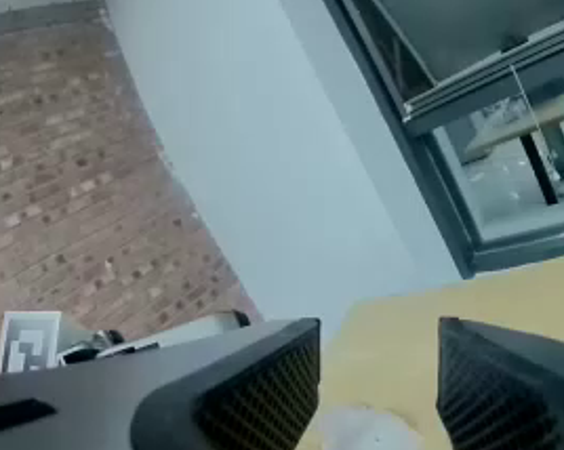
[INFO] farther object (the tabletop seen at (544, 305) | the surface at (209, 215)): The surface at (209, 215).
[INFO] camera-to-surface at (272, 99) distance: 103 cm.
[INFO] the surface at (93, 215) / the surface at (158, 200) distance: 33 cm.
